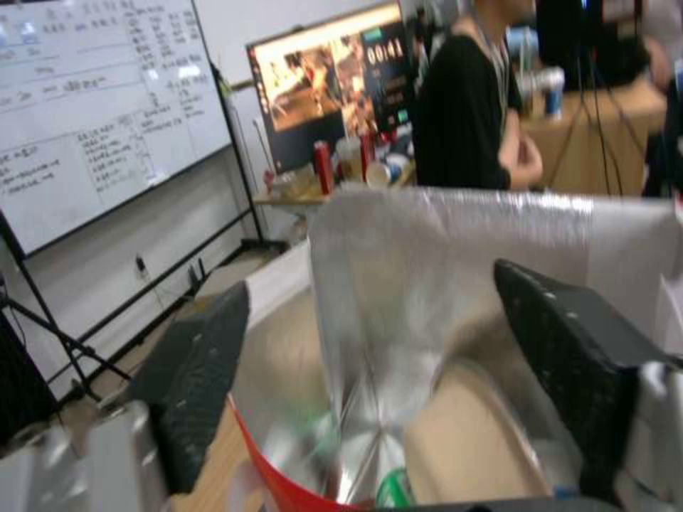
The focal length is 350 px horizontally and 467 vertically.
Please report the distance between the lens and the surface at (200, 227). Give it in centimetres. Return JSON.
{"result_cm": 282}
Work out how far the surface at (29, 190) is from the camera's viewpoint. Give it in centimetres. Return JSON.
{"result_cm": 175}
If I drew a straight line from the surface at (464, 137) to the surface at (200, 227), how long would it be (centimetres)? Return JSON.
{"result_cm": 236}
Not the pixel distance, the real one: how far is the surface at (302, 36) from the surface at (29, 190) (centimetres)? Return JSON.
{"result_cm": 157}
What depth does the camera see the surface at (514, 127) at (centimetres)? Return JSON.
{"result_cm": 120}
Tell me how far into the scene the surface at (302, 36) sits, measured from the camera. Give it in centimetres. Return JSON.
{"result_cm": 125}
